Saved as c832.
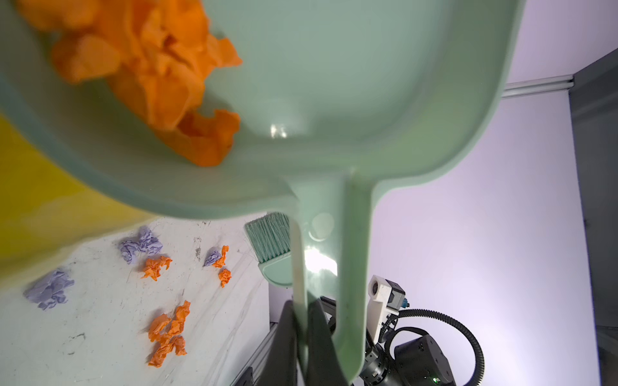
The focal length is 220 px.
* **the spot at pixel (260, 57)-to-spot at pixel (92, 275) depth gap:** 8.1 in
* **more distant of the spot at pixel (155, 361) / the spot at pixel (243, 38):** the spot at pixel (155, 361)
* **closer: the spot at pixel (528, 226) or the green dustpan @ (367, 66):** the green dustpan @ (367, 66)
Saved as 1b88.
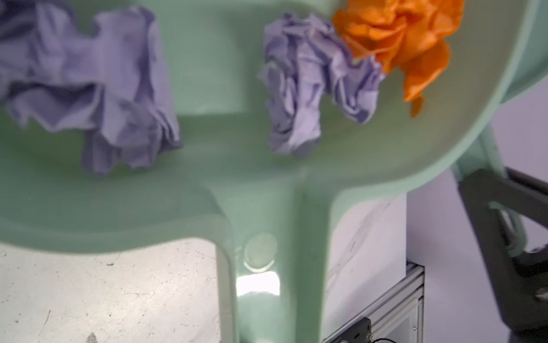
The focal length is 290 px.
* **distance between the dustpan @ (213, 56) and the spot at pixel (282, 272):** 2.3 in
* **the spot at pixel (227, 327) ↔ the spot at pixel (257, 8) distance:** 3.1 in
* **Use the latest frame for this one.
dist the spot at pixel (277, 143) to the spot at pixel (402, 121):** 1.5 in
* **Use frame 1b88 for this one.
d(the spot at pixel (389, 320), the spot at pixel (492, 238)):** 21.4 in
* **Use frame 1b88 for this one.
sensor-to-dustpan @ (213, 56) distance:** 3.3 in
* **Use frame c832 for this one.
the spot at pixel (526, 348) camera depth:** 24.8 in
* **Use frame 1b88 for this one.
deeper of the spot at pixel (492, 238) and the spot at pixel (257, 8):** the spot at pixel (492, 238)
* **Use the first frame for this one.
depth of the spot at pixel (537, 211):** 25.0 in
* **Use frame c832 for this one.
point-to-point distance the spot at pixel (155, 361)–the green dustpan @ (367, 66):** 19.0 in
